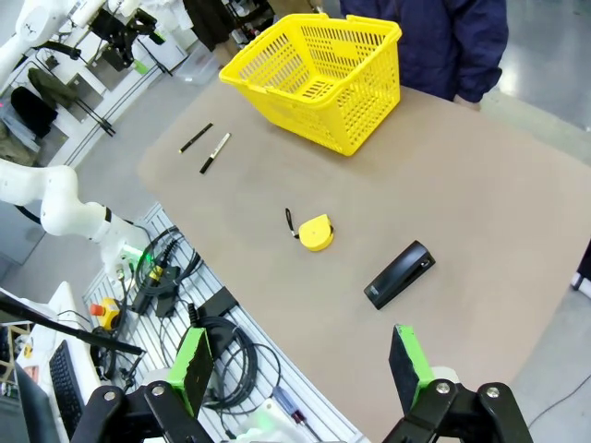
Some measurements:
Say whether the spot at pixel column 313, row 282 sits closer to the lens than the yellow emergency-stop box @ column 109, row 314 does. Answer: yes
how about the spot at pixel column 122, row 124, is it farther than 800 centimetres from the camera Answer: no
